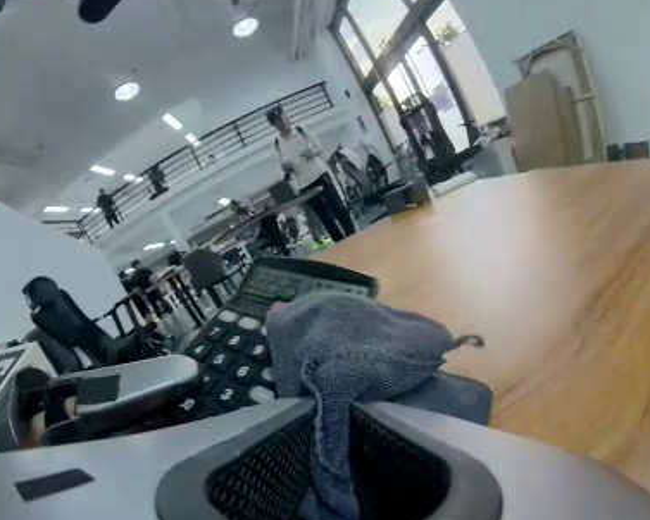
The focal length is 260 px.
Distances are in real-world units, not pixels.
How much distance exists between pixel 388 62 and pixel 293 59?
278.8cm

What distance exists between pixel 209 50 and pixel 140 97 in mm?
1788

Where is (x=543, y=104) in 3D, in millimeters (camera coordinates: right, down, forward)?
(1889, -1403, 1672)

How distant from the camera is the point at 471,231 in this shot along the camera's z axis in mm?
418

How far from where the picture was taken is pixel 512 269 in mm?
247

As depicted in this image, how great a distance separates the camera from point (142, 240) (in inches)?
232.18

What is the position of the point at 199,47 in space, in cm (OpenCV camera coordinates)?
(-267.6, -451.4, 439.0)

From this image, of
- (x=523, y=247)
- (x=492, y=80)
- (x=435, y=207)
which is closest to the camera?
(x=523, y=247)

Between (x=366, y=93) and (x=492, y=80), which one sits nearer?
(x=492, y=80)

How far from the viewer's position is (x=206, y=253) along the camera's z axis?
2.514 m

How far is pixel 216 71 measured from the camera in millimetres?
4959

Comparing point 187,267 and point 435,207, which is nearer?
point 435,207

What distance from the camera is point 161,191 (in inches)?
225.30

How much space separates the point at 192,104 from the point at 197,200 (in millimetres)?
2274

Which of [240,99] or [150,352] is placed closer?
[150,352]

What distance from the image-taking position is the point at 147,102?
185.59 inches

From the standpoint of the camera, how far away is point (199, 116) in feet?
17.817

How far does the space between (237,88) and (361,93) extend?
286.6cm

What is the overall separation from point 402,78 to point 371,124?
1.544 meters

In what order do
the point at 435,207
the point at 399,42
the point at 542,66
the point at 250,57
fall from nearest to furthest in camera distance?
1. the point at 435,207
2. the point at 542,66
3. the point at 399,42
4. the point at 250,57

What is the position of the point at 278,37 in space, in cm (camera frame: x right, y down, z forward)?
(-111.2, -516.7, 499.2)

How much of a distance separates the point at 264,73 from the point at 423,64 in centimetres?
387.7

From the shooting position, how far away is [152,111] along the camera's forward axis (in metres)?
4.892
